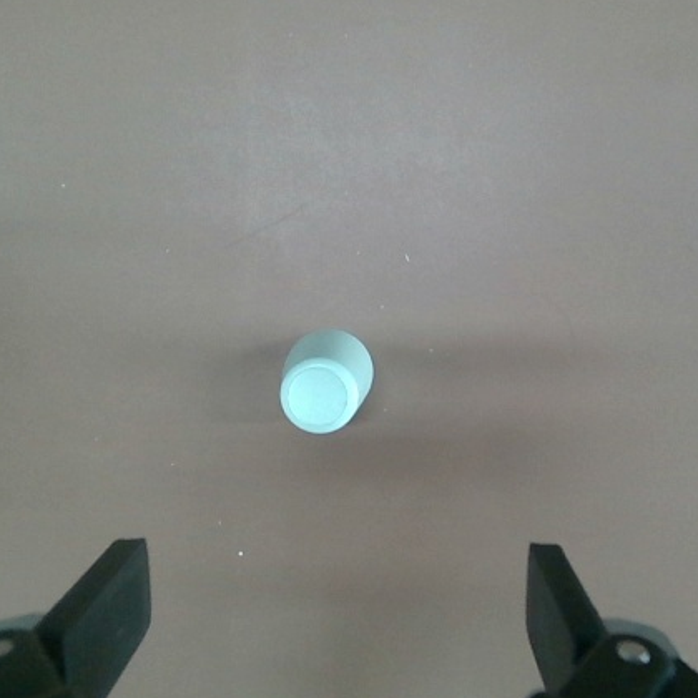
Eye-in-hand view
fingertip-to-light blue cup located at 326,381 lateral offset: left by 1.2 inches
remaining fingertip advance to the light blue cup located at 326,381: 11.5 inches
